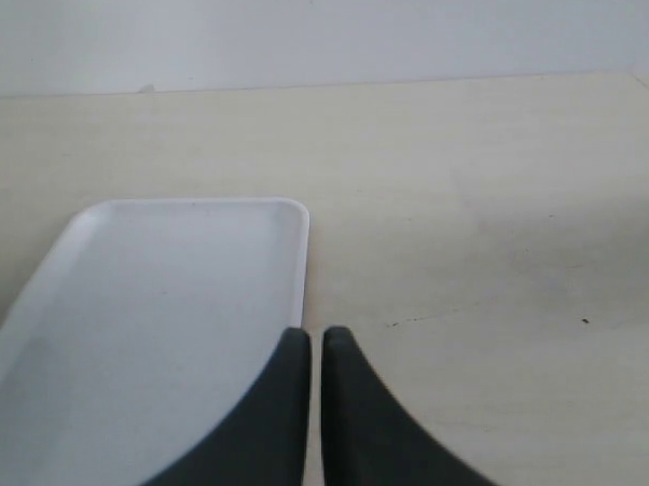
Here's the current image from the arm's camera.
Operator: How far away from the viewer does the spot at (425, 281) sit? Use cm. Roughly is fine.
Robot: 38
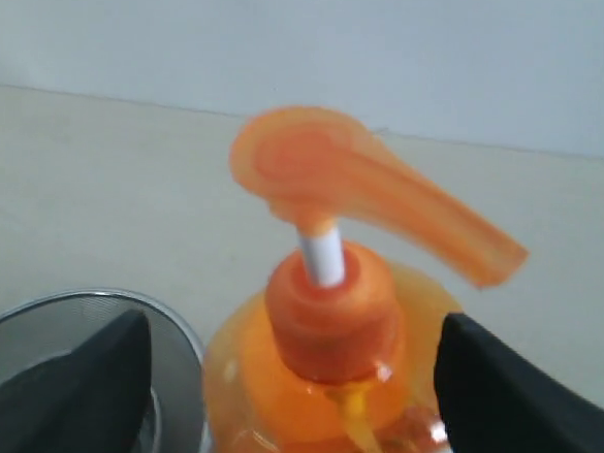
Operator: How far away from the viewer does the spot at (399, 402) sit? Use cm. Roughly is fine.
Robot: 14
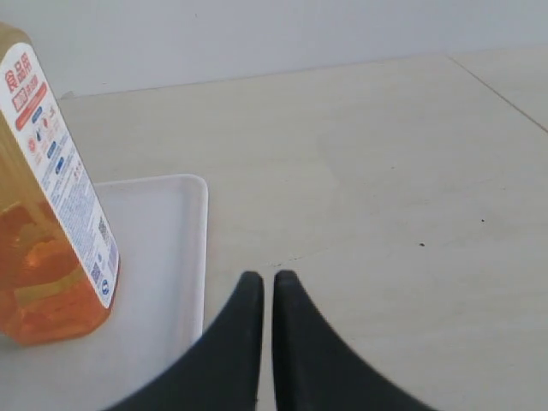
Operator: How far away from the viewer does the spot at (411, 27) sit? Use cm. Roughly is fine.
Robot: 65
